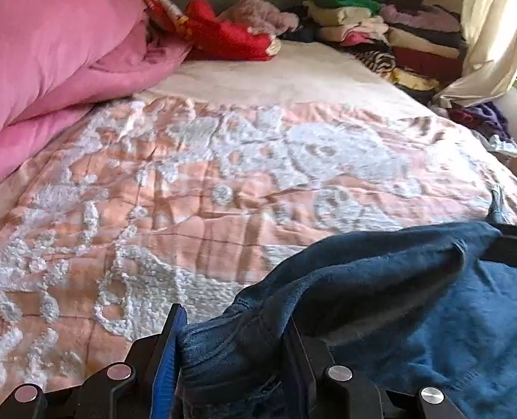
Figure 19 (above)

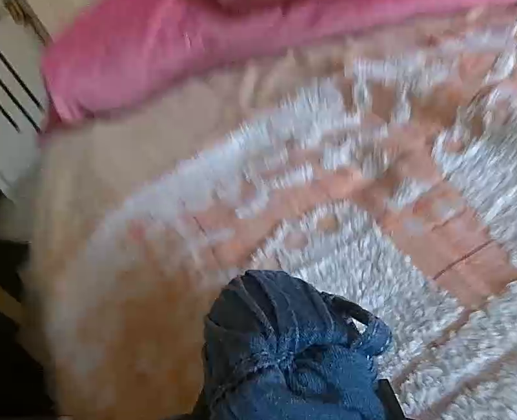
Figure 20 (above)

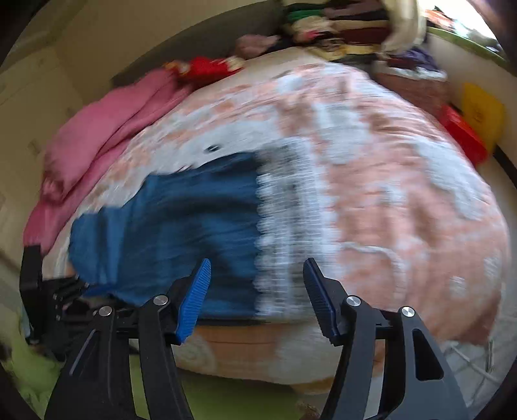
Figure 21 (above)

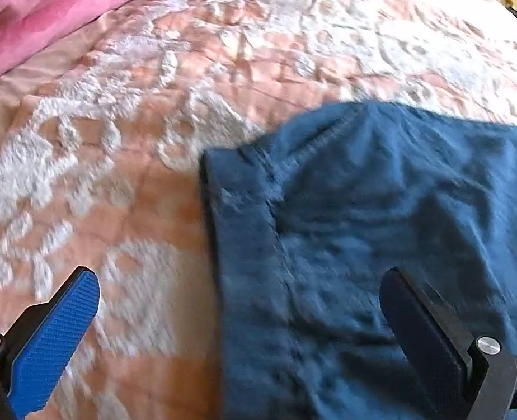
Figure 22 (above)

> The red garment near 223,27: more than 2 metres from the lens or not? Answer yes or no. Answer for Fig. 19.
No.
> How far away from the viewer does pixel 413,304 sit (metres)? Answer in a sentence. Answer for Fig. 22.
The camera is 0.090 metres from pixel 413,304.
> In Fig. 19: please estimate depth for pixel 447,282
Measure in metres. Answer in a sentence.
It's 0.129 metres away.
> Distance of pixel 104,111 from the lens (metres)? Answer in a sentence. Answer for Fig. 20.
Pixel 104,111 sits about 0.509 metres away.
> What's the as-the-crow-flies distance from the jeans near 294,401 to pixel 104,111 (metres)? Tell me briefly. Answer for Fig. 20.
0.505 metres or so.
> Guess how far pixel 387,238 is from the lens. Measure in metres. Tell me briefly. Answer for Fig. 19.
Looks like 0.151 metres.
